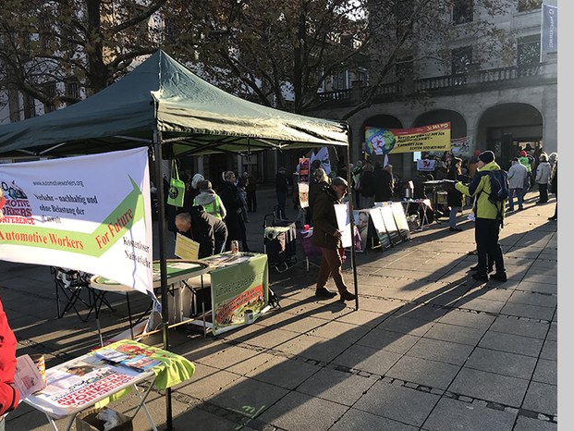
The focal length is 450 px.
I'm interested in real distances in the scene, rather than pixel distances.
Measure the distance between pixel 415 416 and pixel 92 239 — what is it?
2.79 metres

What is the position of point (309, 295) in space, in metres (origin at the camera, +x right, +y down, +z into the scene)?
(0.34, 1.23, 6.93)

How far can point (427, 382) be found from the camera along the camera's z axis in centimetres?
403

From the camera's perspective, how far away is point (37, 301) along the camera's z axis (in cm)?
707

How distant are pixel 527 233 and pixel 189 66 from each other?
13.7m

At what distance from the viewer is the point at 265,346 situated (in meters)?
4.97

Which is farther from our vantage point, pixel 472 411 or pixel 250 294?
pixel 250 294

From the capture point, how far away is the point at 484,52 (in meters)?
22.5

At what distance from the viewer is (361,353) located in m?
4.68

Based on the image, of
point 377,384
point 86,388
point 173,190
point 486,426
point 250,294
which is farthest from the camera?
point 173,190

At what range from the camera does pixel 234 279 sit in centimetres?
548

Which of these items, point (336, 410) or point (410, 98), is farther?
point (410, 98)

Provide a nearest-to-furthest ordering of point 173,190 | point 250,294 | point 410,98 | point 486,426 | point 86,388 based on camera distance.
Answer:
1. point 86,388
2. point 486,426
3. point 250,294
4. point 173,190
5. point 410,98

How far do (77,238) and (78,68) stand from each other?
31.1 ft

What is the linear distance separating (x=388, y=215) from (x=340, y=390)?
6.97 metres

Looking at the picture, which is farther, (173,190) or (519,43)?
(519,43)

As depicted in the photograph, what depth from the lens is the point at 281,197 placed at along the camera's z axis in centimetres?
1628

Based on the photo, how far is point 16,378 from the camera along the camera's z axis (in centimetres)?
237

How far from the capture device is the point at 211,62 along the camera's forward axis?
1538cm

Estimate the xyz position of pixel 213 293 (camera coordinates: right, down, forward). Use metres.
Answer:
(-0.85, 0.90, 5.16)

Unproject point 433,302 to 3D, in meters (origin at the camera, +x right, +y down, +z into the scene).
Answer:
(2.03, 1.21, 6.32)

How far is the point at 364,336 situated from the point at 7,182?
3917mm

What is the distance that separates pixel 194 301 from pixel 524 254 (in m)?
6.64
